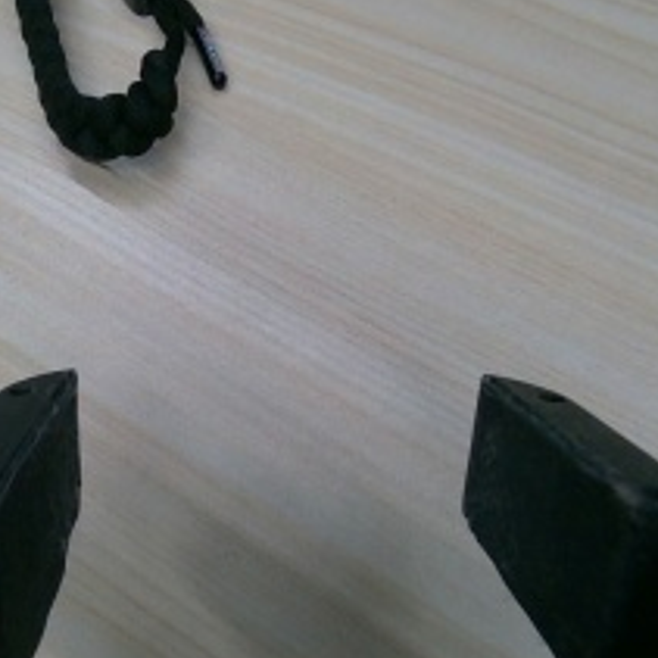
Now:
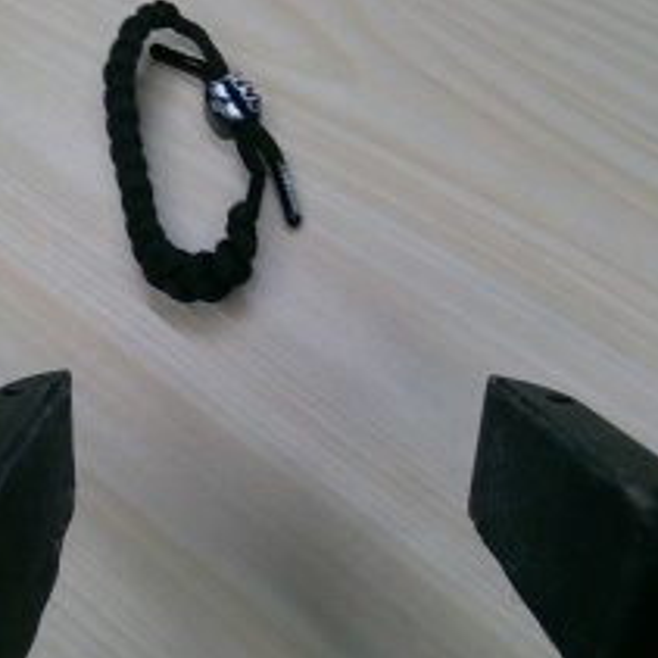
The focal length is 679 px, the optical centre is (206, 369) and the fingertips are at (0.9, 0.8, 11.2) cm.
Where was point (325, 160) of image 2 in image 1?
[249, 26]
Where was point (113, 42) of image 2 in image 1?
out of view
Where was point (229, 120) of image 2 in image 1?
out of view
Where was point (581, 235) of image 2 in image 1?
[525, 73]
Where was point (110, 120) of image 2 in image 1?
out of view
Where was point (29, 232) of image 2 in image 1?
out of view
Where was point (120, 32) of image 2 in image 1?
out of view
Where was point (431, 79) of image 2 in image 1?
out of view
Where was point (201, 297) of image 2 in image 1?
[121, 152]
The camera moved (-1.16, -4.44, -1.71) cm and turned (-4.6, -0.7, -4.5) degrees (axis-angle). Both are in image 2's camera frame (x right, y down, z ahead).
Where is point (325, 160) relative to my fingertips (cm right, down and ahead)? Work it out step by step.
Same point in image 1: (249, 26)
Lens distortion: small
With the camera's turn undone = (249, 26) rotated by (4.6, 0.7, 4.5) degrees = (290, -41)
Parallax in y = -41 - 160 = -201 px
Pixels from centre = -41 - 369 = -410 px
Depth = (focal length * move down - pixels from centre * move ahead) / parallax = (679 * (-4.44) - (-410) * (-1.71)) / (-201) = (-3014.76 - 701.1) / (-201) = -3715.86 / (-201) = 18.5 cm
Right of the camera = (x - centre x) * depth / focal length = (325 - 206) * 18.5 / 679 = 3.2 cm
Down from the camera = (y - centre y) * depth / focal length = (160 - 369) * 18.5 / 679 = -5.7 cm
From the fingertips = (right, down, depth) - fingertips = (3.2, -5.7, 18.5) - (0.9, 0.8, 11.2) = (2.3, -6.5, 7.3) cm
Between the fingers? no
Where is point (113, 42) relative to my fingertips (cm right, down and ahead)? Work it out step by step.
Same point in image 1: out of view, so can't triangulate
Estimated depth ~ 18.3 cm
Right of the camera = (x - centre x) * depth / focal length = (113 - 206) * 18.3 / 679 = -2.5 cm
Down from the camera = (y - centre y) * depth / focal length = (42 - 369) * 18.3 / 679 = -8.8 cm
From the fingertips = (right, down, depth) - fingertips = (-2.5, -8.8, 18.3) - (0.9, 0.8, 11.2) = (-3.4, -9.6, 7.1) cm
Between the fingers? no
